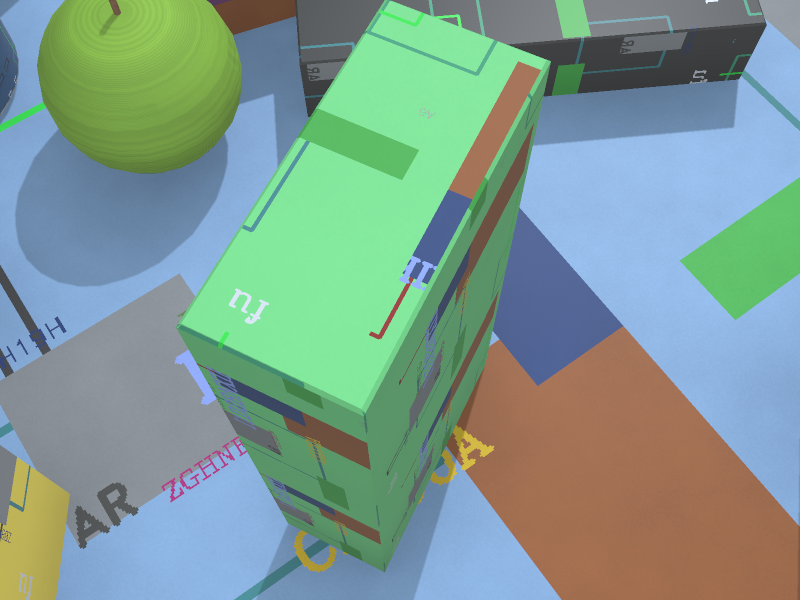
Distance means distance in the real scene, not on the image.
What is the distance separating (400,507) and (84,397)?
138 millimetres

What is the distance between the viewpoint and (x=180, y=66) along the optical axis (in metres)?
0.337

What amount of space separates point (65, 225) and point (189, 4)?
0.338ft

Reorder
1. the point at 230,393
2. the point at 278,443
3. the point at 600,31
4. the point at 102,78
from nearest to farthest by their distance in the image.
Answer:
1. the point at 230,393
2. the point at 278,443
3. the point at 102,78
4. the point at 600,31

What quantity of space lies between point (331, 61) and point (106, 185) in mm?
106

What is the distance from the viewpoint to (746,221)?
0.379 m

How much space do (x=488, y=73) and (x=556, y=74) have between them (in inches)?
8.30

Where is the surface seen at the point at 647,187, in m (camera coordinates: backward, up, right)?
(-0.386, 0.046, 0.101)

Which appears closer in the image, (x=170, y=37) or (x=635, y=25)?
(x=170, y=37)

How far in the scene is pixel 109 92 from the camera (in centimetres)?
33.3

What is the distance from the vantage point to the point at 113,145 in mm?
346

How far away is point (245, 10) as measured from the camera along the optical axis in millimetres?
409

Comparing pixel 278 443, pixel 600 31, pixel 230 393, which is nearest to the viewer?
pixel 230 393

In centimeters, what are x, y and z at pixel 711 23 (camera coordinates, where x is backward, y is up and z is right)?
(-37.5, 11.0, 12.4)

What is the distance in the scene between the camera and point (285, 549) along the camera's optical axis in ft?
1.072

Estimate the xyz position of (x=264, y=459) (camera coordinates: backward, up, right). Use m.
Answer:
(-0.243, -0.041, -0.035)

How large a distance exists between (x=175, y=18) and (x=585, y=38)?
158 millimetres

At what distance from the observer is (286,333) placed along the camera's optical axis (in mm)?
168

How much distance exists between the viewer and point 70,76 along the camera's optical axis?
335 mm

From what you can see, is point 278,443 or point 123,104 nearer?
point 278,443

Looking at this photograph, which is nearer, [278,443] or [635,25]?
[278,443]

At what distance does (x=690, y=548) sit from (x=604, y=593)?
34 millimetres

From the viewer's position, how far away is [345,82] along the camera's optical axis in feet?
0.624
